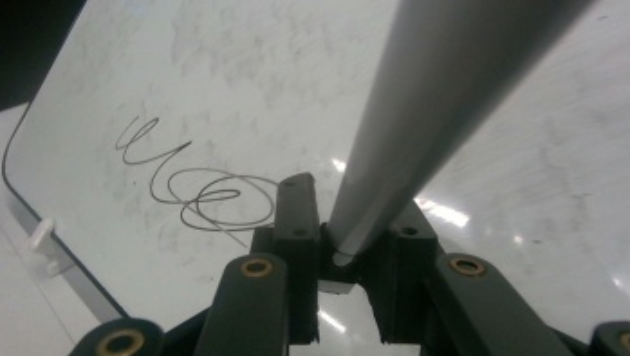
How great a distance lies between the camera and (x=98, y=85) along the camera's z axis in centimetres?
26.3

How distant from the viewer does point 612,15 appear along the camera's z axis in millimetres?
127

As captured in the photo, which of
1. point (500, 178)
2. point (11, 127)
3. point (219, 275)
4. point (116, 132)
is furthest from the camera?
point (11, 127)

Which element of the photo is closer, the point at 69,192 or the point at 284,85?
the point at 284,85

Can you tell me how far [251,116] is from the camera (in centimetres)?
18.8

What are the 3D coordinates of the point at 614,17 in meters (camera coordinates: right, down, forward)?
(0.094, -0.051, 0.127)

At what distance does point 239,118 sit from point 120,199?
87mm

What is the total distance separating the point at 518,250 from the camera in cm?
12.0

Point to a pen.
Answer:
(453, 85)

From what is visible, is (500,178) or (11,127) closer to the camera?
(500,178)

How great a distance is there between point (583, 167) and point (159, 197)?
0.18 m

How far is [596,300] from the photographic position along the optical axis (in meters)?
0.11

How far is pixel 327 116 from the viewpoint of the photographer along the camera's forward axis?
6.59 inches

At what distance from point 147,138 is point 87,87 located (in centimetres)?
8.9

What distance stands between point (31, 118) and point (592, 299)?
360mm

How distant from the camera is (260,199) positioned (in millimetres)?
171

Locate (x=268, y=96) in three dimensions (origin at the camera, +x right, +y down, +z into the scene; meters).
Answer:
(-0.023, -0.039, 0.187)

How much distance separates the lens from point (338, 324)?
0.456ft
